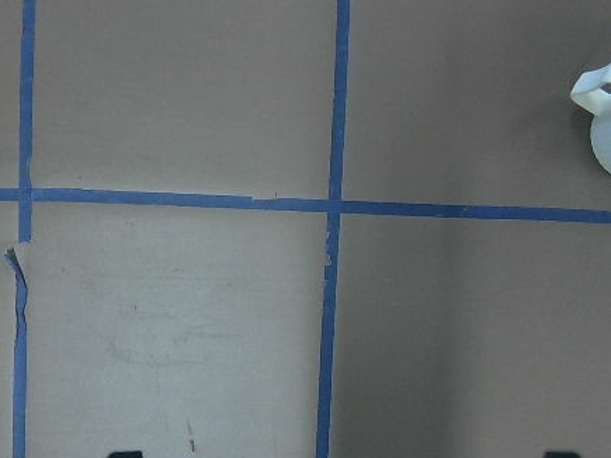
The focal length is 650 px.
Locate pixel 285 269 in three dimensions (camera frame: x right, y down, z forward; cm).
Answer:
(-1.6, 3.1, 51.0)

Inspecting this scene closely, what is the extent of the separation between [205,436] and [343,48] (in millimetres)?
323

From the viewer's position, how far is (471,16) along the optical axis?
504mm

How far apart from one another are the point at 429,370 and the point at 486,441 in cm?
7.4

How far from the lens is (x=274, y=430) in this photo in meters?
0.515

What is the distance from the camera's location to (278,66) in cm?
50.3

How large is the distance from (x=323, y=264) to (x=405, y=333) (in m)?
0.084

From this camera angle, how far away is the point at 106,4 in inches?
19.62

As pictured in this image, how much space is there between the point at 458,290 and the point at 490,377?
0.243ft

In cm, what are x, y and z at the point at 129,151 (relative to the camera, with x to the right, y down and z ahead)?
(-13.7, -6.1, 50.4)

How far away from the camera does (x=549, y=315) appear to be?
0.516 metres

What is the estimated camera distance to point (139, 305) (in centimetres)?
50.9

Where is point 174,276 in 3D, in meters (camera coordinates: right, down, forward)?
(-0.103, 0.037, 0.509)

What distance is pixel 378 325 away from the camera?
0.514 m

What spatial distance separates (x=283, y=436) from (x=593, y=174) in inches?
12.50

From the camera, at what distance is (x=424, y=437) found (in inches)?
20.40

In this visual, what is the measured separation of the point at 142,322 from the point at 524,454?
320 mm

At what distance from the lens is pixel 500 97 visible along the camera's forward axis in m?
0.508
